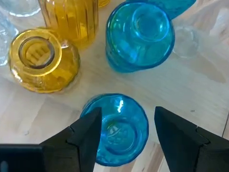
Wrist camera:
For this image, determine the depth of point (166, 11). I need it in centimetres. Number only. 15.7
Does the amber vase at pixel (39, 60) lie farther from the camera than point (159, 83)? no
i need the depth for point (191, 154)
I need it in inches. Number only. 2.5
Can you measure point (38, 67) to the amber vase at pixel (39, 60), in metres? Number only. 0.005
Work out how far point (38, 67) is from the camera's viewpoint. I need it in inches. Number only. 4.5
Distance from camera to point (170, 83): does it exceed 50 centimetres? no
